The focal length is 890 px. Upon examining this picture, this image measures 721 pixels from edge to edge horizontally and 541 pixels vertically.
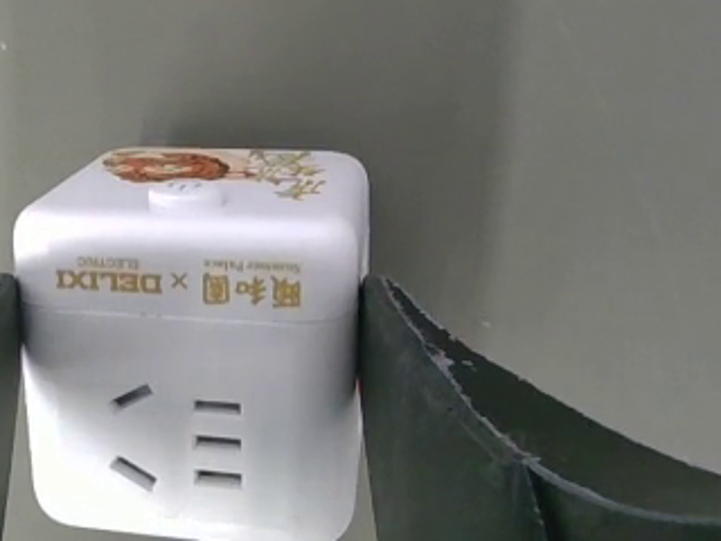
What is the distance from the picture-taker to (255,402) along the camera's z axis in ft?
0.444

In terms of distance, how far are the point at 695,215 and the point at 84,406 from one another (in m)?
0.122

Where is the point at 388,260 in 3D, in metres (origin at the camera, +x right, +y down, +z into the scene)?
(0.006, -0.002, 0.194)

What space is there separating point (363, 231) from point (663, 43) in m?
0.073

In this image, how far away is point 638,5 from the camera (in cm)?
17.5

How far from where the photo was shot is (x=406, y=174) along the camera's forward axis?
0.189 metres

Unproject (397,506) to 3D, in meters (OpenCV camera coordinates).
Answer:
(0.004, 0.030, 0.118)

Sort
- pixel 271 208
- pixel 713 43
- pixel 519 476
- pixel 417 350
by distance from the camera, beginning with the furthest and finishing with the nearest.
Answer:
pixel 713 43
pixel 271 208
pixel 417 350
pixel 519 476

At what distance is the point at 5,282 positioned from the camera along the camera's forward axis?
13.0 cm

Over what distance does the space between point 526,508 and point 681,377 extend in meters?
0.129

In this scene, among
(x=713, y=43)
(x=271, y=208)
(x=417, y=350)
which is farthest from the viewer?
(x=713, y=43)

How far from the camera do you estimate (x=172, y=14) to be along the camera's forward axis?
187mm

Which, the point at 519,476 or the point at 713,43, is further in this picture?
the point at 713,43

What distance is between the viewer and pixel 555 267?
0.624 ft

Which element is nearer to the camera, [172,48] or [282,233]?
[282,233]

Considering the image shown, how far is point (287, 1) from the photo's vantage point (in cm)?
18.3

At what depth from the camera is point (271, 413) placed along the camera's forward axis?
0.446 ft

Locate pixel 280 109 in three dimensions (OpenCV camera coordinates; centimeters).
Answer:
(-1.7, -3.5, 18.9)

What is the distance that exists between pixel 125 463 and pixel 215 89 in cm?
8.6

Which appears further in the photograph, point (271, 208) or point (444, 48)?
point (444, 48)

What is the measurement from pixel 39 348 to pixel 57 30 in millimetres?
89

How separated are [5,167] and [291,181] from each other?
89 millimetres

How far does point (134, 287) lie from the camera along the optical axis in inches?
5.13
